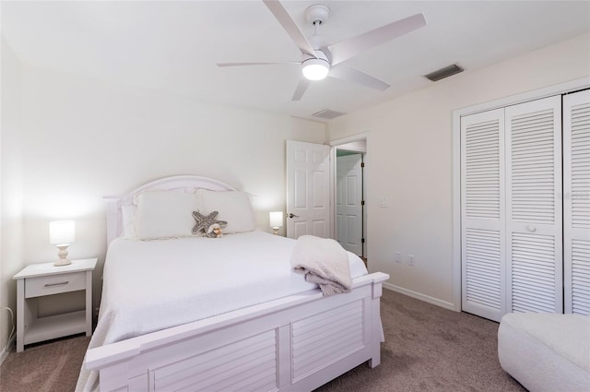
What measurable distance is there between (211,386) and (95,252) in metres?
2.24

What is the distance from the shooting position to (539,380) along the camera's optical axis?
4.77 feet

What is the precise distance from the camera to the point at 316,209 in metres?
4.14

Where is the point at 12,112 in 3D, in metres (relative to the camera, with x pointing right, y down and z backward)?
(-2.32, -0.68, -2.21)

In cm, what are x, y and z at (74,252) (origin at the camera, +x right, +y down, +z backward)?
(-216, 55, -264)

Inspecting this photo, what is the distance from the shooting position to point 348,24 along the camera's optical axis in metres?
1.87

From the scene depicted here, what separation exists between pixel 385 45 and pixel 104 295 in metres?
2.57

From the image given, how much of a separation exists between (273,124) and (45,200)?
8.82ft

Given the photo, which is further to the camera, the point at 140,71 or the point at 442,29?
the point at 140,71

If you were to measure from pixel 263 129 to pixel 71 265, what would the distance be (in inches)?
103

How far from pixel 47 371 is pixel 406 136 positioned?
12.7 ft

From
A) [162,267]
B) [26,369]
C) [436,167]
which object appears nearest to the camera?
[162,267]

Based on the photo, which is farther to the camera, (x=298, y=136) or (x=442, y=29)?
(x=298, y=136)

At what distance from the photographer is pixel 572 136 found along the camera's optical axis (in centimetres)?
209

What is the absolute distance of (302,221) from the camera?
13.2ft

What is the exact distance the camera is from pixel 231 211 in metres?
2.93

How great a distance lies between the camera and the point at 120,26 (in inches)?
74.2

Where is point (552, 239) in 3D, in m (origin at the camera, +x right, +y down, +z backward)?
(2.10, 0.35, -2.20)

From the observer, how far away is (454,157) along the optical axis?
110 inches

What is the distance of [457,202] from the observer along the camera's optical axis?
9.07 feet

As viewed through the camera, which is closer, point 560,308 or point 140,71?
point 560,308

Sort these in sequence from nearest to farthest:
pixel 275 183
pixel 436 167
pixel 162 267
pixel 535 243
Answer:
pixel 162 267 < pixel 535 243 < pixel 436 167 < pixel 275 183

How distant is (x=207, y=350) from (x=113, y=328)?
0.39 meters
